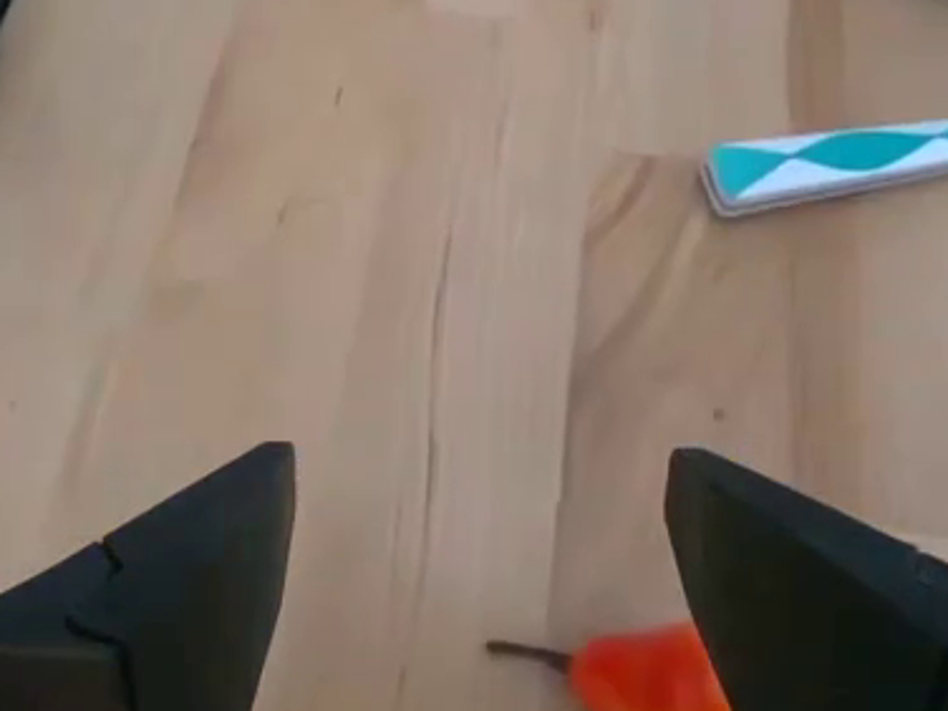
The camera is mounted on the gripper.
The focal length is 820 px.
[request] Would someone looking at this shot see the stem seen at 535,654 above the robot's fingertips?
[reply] No.
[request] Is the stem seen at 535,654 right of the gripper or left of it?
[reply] Relative to my fingers, the stem seen at 535,654 is on my right.
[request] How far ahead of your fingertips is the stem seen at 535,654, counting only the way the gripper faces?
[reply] Measured along the approach axis, the fingertips are short of the stem seen at 535,654 by 2.5 centimetres.
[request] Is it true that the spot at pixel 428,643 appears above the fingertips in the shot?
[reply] No.
